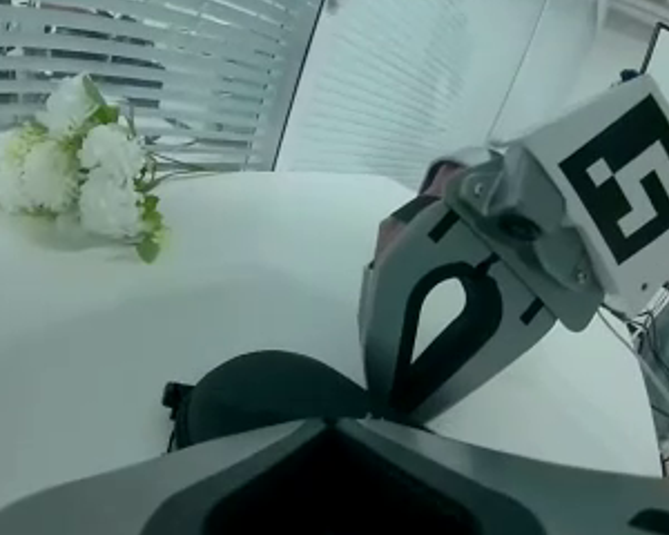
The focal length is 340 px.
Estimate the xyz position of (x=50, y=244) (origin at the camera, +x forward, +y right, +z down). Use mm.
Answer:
(211, -216, -17)

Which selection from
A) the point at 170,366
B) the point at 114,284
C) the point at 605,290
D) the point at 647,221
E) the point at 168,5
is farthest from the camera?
the point at 168,5

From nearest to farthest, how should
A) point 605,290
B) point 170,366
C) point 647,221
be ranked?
point 647,221 → point 605,290 → point 170,366

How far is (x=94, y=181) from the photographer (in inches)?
7.75

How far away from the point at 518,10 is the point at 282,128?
1.02 meters

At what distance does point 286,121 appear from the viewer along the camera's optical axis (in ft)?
1.64

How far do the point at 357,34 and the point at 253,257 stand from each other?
0.44 metres

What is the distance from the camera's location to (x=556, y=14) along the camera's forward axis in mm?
1182

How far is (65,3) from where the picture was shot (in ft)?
0.71

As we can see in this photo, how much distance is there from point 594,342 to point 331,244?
406mm

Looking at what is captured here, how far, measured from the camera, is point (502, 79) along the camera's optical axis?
1078 mm

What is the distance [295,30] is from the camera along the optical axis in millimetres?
416

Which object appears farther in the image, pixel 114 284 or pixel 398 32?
pixel 398 32

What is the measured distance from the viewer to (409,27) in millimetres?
572

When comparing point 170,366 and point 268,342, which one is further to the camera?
point 268,342

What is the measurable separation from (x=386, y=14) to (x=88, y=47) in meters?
0.48

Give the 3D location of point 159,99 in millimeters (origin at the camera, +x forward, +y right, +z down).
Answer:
(346, -207, -199)

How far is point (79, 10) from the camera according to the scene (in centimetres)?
22.9

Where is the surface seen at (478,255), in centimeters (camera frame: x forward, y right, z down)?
(15.6, 7.0, -0.6)

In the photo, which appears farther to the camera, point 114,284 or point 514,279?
point 114,284

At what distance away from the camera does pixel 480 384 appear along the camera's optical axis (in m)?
0.16

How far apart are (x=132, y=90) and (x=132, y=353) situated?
0.30 metres

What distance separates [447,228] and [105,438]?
0.19 metres
